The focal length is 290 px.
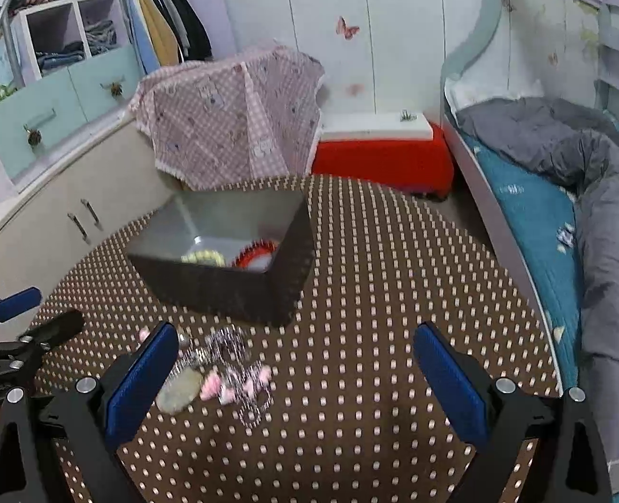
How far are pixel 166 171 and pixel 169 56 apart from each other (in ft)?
1.76

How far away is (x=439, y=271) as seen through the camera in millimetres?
245

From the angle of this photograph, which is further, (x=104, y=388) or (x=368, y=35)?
(x=368, y=35)

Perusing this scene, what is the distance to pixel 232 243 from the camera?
306 mm

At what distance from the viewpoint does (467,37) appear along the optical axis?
105.8 centimetres

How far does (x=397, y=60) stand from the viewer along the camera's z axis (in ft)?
4.13

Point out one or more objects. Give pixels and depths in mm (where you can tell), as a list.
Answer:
- grey quilt (605,216)
- box (228,259)
- pink checked cloth (228,121): 910 mm

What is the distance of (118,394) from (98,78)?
119.4 cm

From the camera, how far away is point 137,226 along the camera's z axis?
374 millimetres

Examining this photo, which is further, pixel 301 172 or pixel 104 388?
pixel 301 172

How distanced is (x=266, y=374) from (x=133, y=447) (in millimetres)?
123

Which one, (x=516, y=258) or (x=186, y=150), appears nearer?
(x=516, y=258)

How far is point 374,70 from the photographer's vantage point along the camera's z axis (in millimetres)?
1321

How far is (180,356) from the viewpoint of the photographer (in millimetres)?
216

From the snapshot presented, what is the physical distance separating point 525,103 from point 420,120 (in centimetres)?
57.1

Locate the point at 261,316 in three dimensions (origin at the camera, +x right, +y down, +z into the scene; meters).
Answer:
(-0.036, 0.050, 0.222)

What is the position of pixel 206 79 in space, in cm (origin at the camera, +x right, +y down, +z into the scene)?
(-34.0, -57.5, 82.6)

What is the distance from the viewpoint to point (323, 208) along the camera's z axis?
1.096 feet
